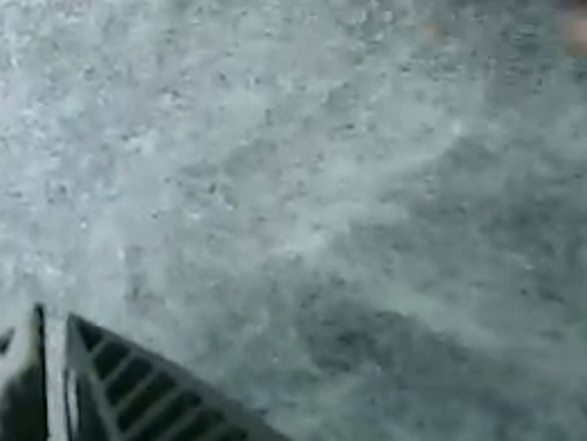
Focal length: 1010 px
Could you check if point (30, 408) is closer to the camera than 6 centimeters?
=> No.
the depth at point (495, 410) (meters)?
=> 0.168 meters.
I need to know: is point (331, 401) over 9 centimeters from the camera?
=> Yes.
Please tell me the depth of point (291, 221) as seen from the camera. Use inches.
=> 7.2 inches.
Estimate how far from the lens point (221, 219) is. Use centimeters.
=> 18.3 centimeters.
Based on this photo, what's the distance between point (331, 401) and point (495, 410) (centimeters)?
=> 2.6 centimeters.
